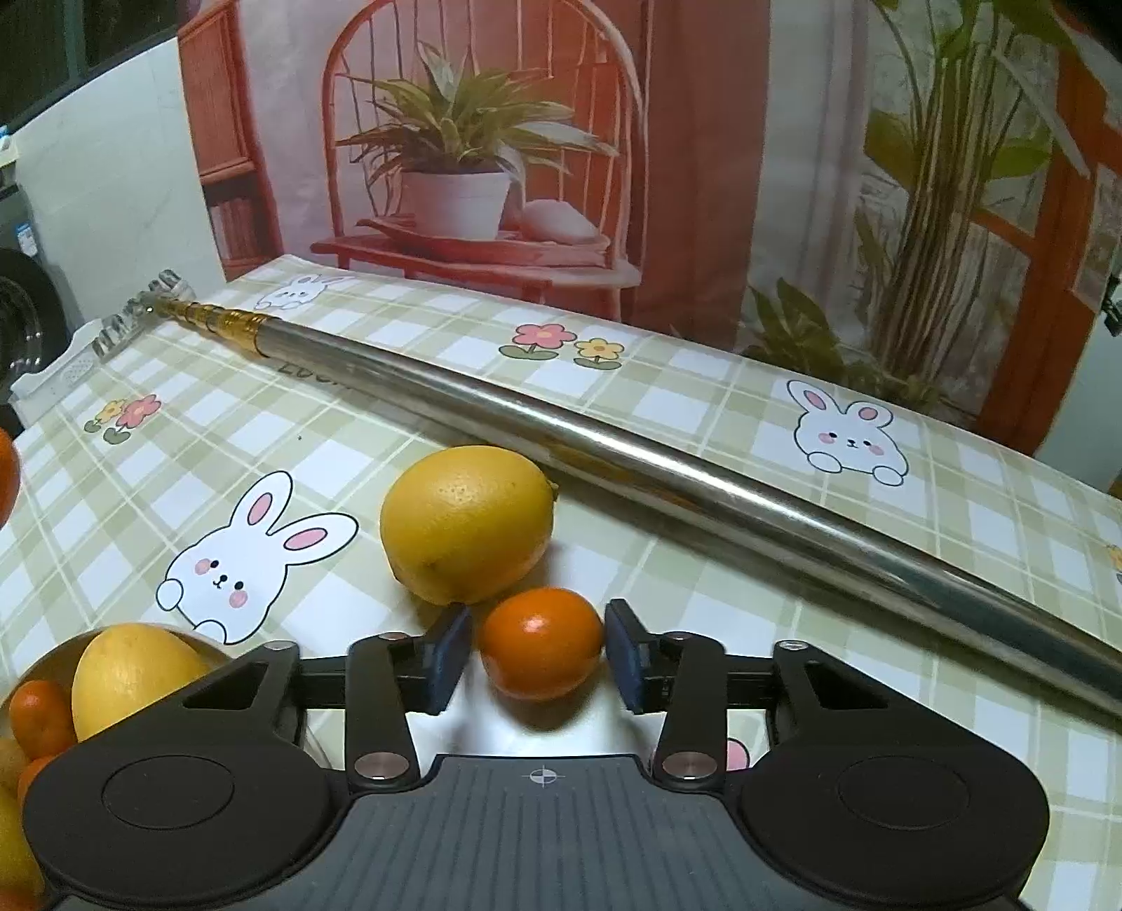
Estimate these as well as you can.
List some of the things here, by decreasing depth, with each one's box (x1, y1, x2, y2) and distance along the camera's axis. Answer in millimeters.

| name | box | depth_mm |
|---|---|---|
| silver metal tube | [256, 320, 1122, 719] | 170 |
| yellow lemon | [380, 446, 555, 605] | 160 |
| yellow lemon | [72, 623, 209, 741] | 107 |

